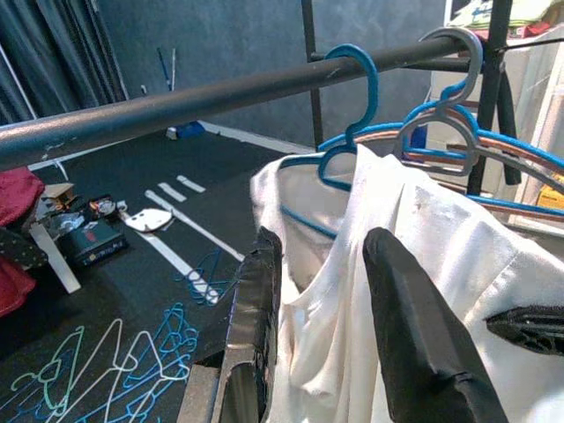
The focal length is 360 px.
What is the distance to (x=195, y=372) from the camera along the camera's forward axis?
0.206 feet

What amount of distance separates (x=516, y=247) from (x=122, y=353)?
1.22m

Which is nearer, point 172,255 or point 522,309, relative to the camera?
point 522,309

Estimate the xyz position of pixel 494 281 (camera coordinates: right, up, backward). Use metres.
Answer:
(0.114, -0.039, -0.191)

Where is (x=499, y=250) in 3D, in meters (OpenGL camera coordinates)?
(0.113, -0.021, -0.186)

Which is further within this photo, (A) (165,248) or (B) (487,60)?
(A) (165,248)

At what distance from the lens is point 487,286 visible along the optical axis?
0.19m

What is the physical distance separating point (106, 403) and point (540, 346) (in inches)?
44.32

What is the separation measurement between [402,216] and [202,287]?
1228mm

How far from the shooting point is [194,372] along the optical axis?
0.06 metres

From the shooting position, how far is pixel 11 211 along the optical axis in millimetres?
1088

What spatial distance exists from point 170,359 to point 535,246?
1.12 m

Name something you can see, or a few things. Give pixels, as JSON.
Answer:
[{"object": "blue hanger", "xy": [351, 130]}]

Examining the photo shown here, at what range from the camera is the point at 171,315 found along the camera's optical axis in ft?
4.05

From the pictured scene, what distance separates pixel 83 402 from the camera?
99.7 cm

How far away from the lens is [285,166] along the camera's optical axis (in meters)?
0.31

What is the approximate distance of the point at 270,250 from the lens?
0.299 feet

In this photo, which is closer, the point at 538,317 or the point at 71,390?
the point at 538,317
